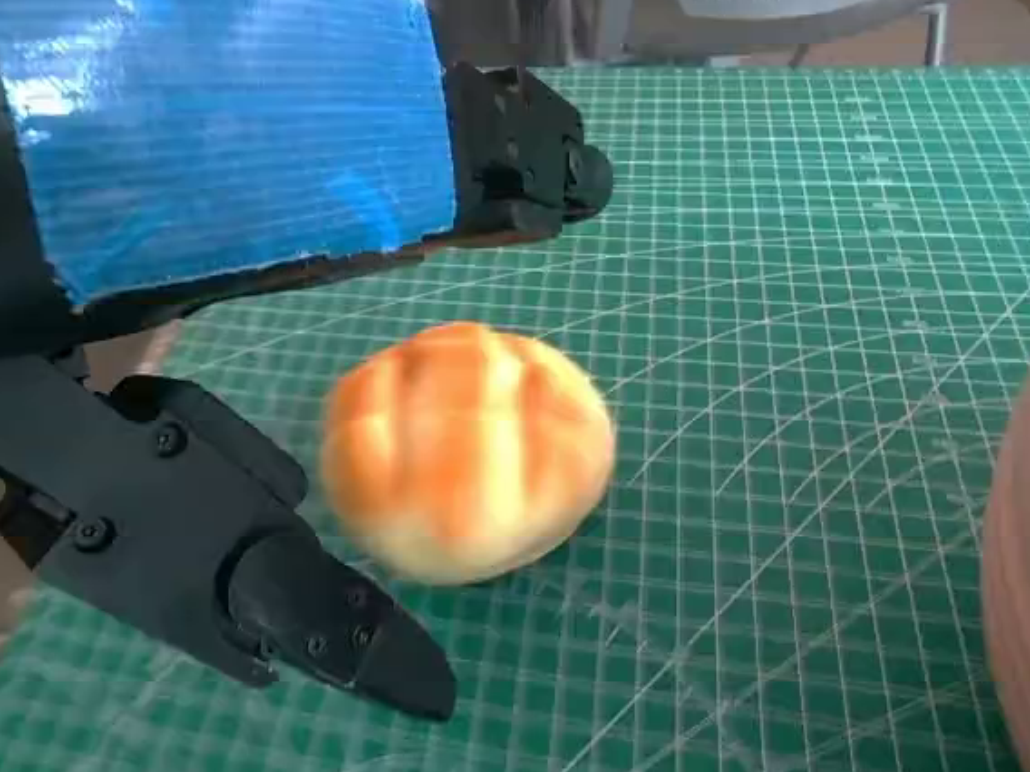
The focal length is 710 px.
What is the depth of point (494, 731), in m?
0.171
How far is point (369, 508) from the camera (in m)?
0.169
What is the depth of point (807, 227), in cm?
26.7
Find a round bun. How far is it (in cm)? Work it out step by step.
Position in the image: (465, 452)
Opposite edges: (333, 513), (597, 391)
Span in pixels = sqrt((597 - 333)^2 + (513 - 391)^2) = 291 px
Physical span: about 7.5 cm
Depth = focal length * physical span / span in pixels = 710 * 7.5 / 291 = 18.3 cm
